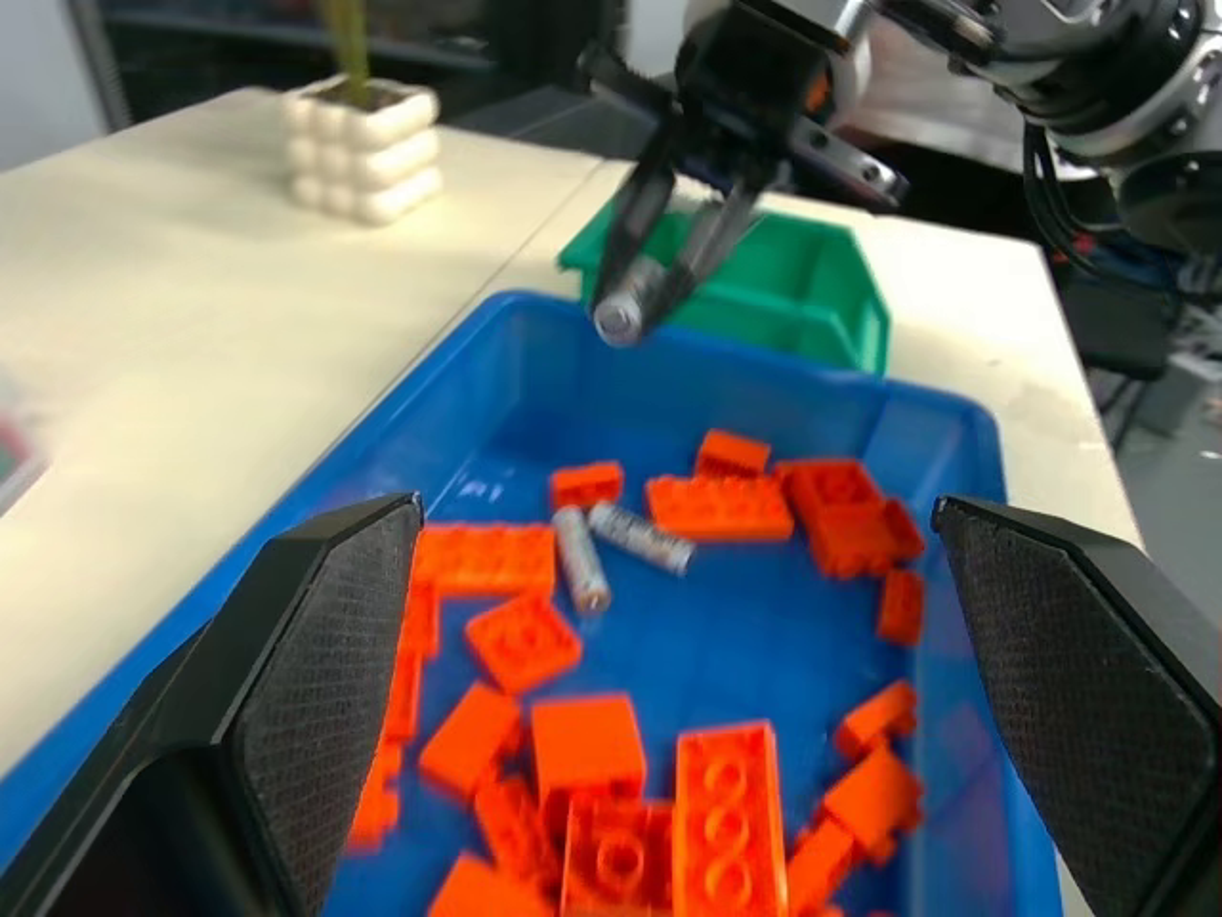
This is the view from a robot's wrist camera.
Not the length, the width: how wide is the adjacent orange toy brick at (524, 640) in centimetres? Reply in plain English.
3.2cm or so.

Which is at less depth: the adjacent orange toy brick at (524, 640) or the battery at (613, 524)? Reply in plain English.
That would be the adjacent orange toy brick.

